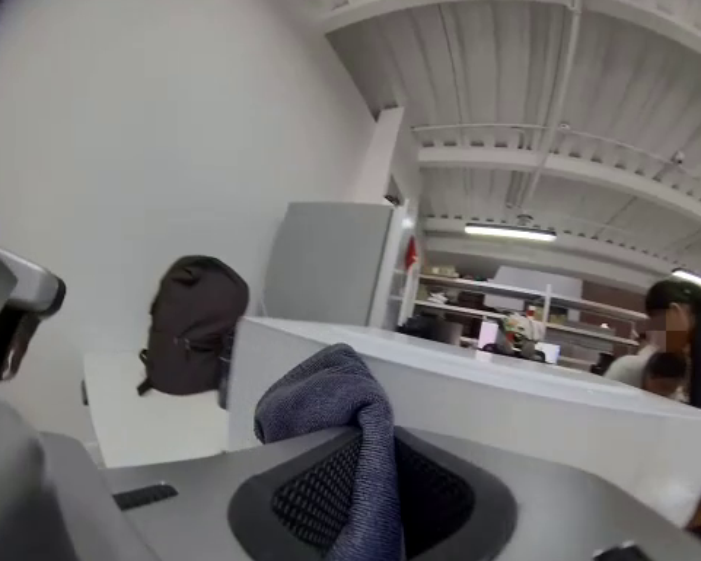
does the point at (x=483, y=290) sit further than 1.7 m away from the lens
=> Yes.
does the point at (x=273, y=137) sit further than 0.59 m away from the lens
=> Yes.
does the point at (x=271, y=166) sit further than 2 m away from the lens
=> No.
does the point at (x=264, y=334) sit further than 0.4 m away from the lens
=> No.
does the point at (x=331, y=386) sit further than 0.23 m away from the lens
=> No.
